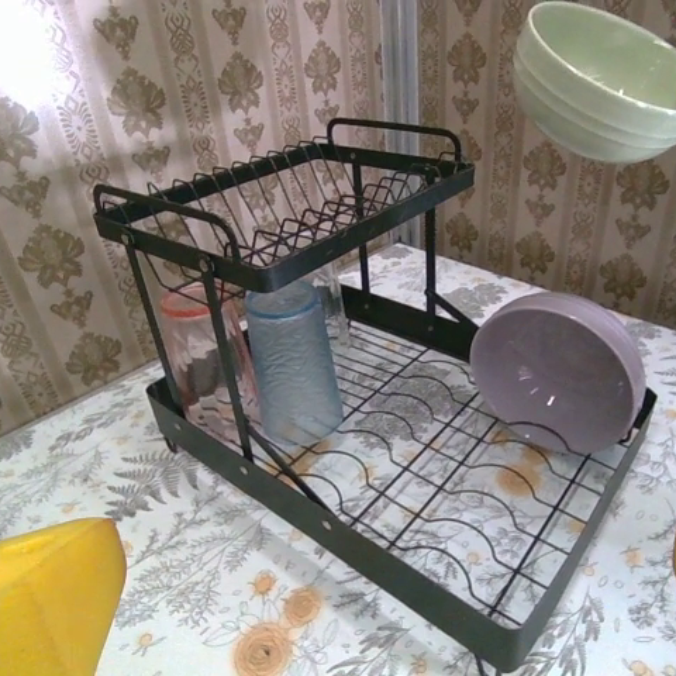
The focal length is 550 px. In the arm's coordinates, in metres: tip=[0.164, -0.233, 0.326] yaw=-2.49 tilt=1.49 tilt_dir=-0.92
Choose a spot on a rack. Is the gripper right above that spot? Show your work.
Rack: at (407, 585)
Where the gripper would land: below the image
Gap right in the image ≈ 0.003 m
Gap up in the image ≈ 0.167 m
Image right, in the arm's axes = (cos(yaw), sin(yaw)) = (cos(-2.49), sin(-2.49)) = (-0.795, -0.606)
Image up, in the arm's axes = (-sin(yaw), cos(yaw)) = (0.606, -0.795)
Move = gap right * image right + gap up * image up = 0.003 * (-0.795, -0.606) + 0.167 * (0.606, -0.795) = (0.099, -0.135) m
Goal = tip + move = (0.164, -0.233) + (0.099, -0.135) = (0.263, -0.368) m
Distance to move = sqrt(0.099^2 + (-0.135)^2) = 0.167 m
Lined up (within 0.02 m)? 0.167 >= 0.02, so no
